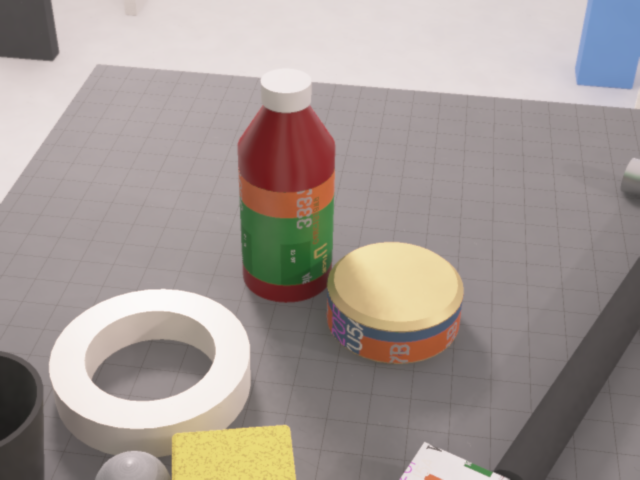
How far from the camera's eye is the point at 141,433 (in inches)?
21.18

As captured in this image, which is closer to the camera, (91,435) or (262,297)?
(91,435)

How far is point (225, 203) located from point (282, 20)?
6.191 feet

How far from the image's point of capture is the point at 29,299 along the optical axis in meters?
0.654

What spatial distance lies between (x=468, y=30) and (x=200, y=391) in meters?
2.106

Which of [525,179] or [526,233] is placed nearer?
[526,233]

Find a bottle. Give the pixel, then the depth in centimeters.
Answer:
(286,193), 60.2 centimeters

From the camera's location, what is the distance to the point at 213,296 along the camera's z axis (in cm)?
65.9

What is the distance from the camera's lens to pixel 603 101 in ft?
7.360

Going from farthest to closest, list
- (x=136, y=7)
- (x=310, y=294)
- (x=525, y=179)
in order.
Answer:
(x=136, y=7) → (x=525, y=179) → (x=310, y=294)

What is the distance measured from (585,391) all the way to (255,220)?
0.222m

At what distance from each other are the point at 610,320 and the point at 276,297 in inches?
8.31

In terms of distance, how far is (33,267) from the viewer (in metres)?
0.680

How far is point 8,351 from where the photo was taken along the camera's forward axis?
0.615 m

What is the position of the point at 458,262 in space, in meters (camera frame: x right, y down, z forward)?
(0.096, 0.016, 0.692)

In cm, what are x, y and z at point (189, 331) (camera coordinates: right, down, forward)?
(-8.1, 5.6, 61.5)

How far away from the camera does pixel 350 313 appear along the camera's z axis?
1.965 feet

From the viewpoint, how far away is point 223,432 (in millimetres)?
515
